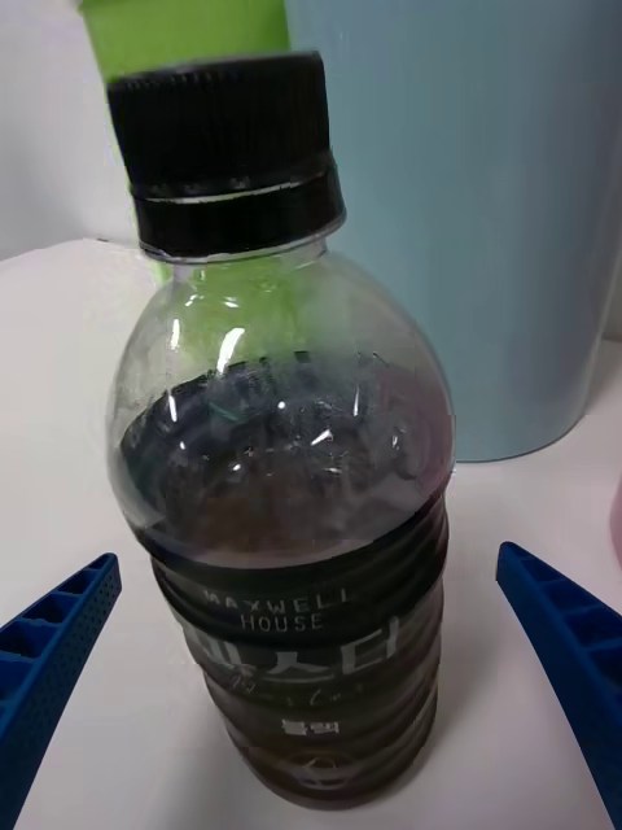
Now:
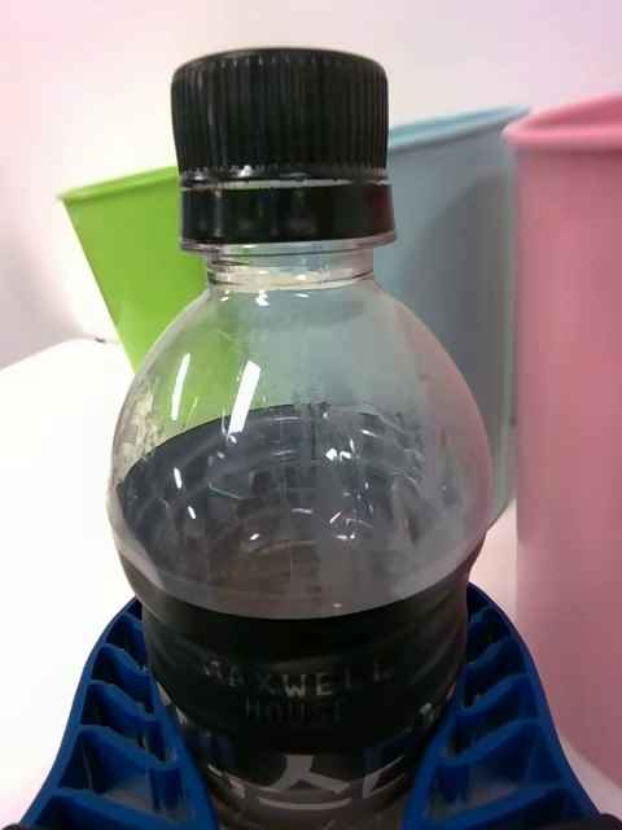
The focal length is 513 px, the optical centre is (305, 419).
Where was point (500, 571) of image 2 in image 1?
[587, 477]
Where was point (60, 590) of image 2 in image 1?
[62, 477]
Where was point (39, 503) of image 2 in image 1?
[35, 389]
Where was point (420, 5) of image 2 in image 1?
out of view
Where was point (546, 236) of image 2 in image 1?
out of view
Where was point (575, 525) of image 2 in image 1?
out of view
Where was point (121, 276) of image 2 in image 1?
hidden
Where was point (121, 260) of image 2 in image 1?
hidden
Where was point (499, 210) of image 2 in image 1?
out of view
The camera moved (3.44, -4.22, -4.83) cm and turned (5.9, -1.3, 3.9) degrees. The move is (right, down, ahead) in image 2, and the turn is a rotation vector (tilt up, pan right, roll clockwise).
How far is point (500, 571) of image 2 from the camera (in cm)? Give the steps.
Match in image 1: (587, 477)
Lens distortion: small
Corrected for the turn = (587, 477) rotated by (-5.9, 1.3, -3.9) degrees = (612, 512)
Parallax in x = 612 - 500 = 112 px
Pixels from centre = 612 - 305 = 307 px
Depth = (focal length * move right - pixels from centre * move ahead) / parallax = (513 * 3.44 - 307 * (-4.83)) / 112 = (1764.72 - (-1482.81)) / 112 = 3247.53 / 112 = 29.0 cm
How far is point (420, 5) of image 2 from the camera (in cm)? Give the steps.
Match in image 1: out of view, so can't triangulate
Depth ≈ 30.5 cm
